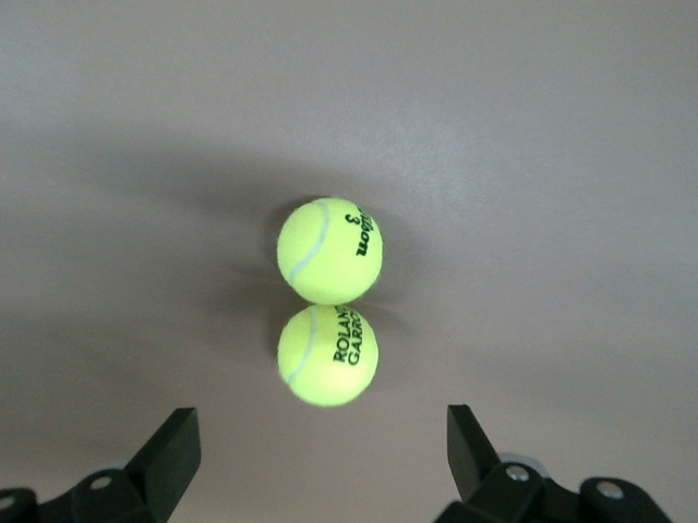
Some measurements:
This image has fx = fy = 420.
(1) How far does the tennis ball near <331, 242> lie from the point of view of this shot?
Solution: 24.4 cm
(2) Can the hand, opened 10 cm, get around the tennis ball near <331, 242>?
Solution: yes
